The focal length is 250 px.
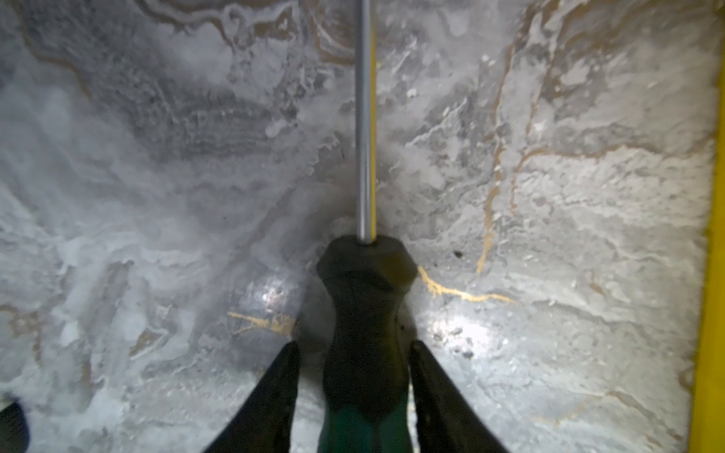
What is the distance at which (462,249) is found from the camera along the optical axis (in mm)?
88

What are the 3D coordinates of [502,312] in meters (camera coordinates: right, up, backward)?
(0.052, -0.032, -0.093)

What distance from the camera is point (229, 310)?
0.093m

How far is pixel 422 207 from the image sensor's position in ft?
0.282

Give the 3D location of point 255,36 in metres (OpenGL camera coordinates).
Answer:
(-0.032, 0.052, -0.077)

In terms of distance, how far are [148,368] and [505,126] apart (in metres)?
0.153

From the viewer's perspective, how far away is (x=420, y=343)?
0.296 feet

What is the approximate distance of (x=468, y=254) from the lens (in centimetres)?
8.9

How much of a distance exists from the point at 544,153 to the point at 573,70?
0.024m

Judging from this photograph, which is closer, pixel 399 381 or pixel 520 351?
pixel 399 381

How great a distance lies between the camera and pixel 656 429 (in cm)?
10.2

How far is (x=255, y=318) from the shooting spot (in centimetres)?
9.4

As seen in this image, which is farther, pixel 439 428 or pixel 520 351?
pixel 520 351

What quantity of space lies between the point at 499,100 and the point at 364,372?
0.086 metres

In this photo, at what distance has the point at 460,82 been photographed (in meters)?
0.079

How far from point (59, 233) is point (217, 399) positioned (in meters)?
0.079
